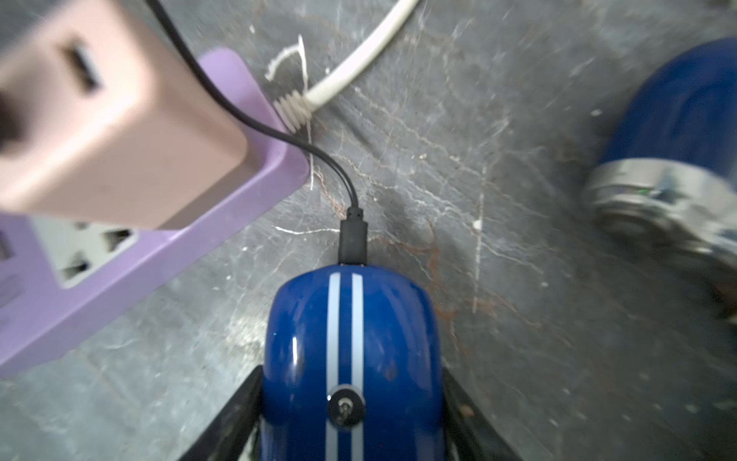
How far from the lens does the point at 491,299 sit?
0.112 metres

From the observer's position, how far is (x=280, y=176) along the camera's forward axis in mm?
99

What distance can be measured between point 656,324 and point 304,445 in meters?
0.145

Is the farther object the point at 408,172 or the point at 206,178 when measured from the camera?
the point at 408,172

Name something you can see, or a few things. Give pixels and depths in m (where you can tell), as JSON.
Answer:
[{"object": "electric shaver", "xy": [351, 351], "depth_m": 0.071}, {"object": "black plug", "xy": [353, 239]}]

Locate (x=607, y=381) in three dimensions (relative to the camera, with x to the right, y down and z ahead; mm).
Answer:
(105, 58, 107)

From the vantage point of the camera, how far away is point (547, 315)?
0.360 feet

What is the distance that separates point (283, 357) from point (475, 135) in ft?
0.370

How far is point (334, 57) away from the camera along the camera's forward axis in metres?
0.122

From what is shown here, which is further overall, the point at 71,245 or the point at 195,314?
the point at 195,314

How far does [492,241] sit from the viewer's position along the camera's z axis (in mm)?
113

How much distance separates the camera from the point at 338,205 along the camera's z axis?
11.8 centimetres

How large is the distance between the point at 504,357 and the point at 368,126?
0.367ft

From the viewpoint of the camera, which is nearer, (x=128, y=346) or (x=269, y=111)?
(x=269, y=111)

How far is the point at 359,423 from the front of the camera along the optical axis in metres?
0.068

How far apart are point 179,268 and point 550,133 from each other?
175mm

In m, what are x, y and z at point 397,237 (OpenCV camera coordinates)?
(0.019, 0.003, 0.116)

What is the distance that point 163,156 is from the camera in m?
0.061
